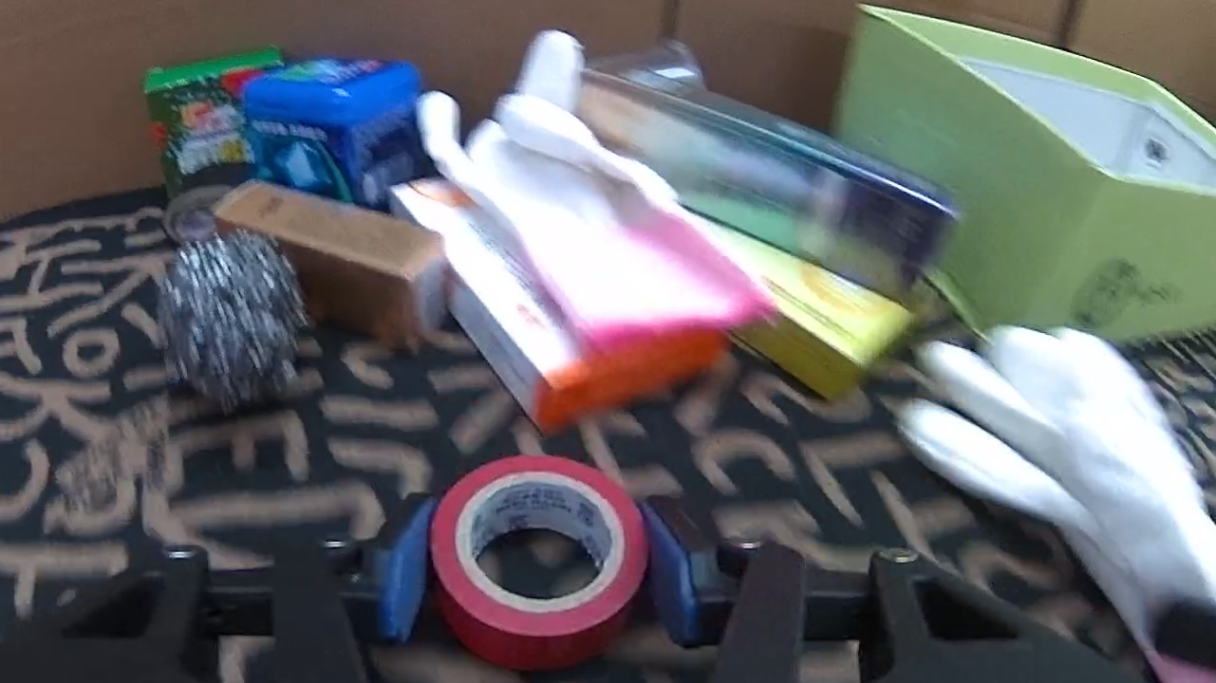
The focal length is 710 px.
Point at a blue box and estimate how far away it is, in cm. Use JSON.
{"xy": [329, 125], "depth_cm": 24.1}
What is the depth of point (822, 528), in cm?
17.7
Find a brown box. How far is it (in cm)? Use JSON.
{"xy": [371, 275], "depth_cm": 20.7}
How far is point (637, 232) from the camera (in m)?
0.225
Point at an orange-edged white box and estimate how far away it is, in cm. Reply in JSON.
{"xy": [561, 381], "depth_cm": 18.7}
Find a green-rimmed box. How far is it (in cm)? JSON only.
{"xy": [1110, 214], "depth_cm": 19.1}
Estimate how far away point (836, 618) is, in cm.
9.1
